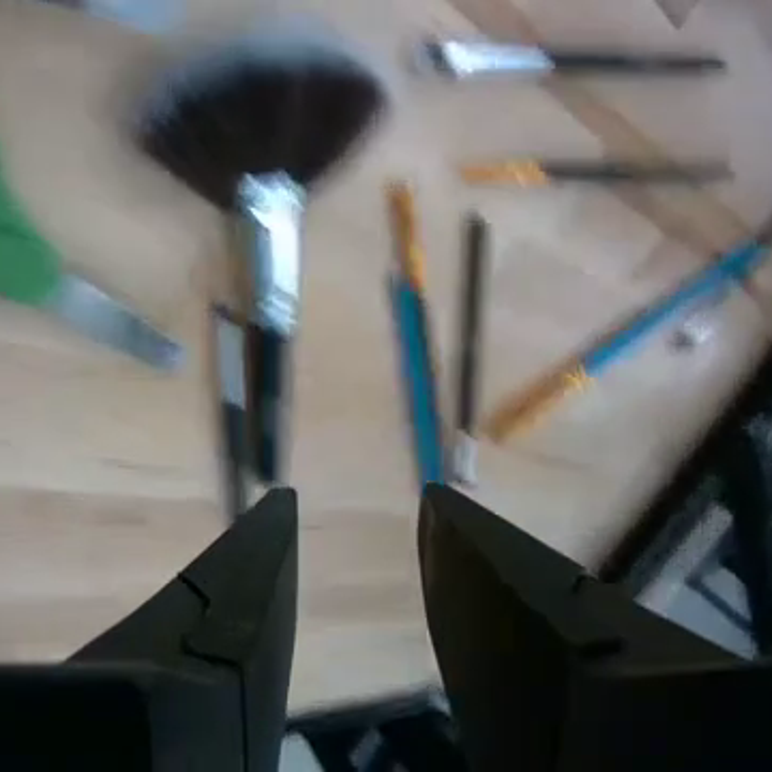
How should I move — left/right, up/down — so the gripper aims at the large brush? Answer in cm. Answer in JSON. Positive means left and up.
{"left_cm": 2.0, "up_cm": 6.2}

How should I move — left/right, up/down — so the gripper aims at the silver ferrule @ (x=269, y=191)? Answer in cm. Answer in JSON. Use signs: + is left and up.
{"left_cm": 1.8, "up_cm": 4.2}

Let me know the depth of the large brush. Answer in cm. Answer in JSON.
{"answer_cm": 17.6}

